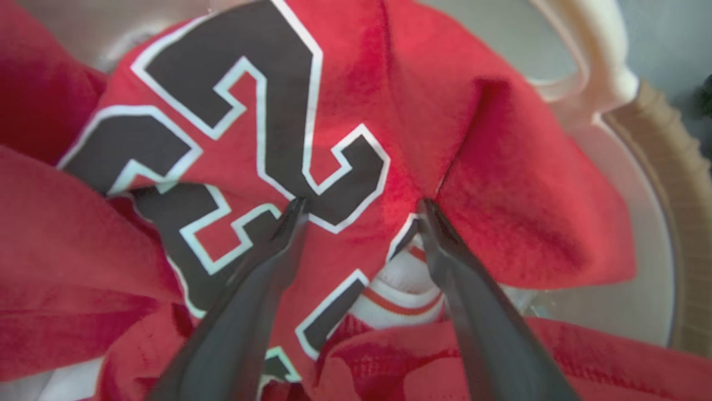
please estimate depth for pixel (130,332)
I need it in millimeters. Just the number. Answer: 99
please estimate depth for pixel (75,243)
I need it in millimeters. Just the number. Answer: 68
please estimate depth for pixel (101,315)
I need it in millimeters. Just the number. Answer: 96
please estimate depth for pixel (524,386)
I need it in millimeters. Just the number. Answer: 50
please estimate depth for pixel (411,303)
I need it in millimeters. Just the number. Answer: 102
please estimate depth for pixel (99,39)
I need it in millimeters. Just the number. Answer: 86
